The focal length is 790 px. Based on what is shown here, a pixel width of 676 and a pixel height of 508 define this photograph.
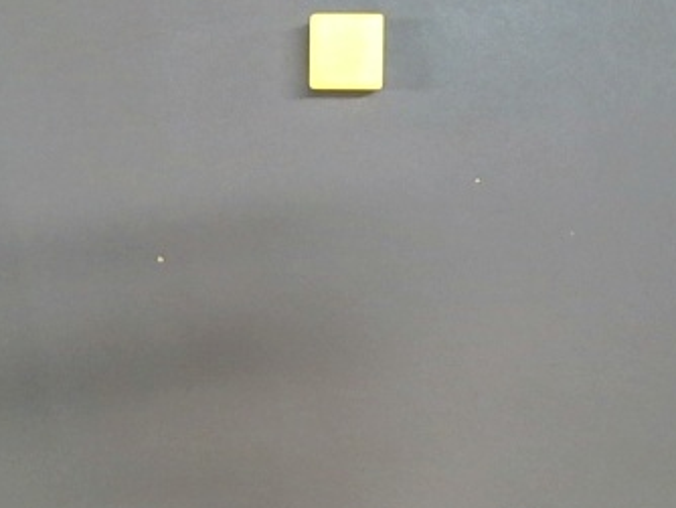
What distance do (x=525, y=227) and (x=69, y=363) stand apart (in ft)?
1.21

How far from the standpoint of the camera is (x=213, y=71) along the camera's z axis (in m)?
0.57

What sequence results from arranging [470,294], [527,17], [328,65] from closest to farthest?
[328,65], [527,17], [470,294]

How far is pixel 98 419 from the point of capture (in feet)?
2.05

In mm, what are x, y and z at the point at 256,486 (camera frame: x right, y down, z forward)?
(-67, 188, 634)

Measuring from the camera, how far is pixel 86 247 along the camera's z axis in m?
0.60

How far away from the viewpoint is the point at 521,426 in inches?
24.51

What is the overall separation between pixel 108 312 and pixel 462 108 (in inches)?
12.28

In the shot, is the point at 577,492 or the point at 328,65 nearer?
the point at 328,65

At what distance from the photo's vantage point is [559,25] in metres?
0.56

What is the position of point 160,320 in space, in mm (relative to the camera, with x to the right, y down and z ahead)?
(-138, 52, 608)

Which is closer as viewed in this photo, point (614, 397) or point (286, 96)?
point (286, 96)

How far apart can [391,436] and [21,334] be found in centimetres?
30.3

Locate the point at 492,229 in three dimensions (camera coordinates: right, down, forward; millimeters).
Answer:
(116, -18, 593)

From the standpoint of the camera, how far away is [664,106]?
0.57 m

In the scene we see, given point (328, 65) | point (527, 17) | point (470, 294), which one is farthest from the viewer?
point (470, 294)

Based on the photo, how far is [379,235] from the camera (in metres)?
0.59

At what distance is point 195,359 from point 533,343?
26.3 cm

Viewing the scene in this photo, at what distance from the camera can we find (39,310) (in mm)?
607

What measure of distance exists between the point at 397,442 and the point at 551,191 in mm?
229

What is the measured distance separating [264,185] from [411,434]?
22.8 cm

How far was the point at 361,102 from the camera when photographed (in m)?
0.58
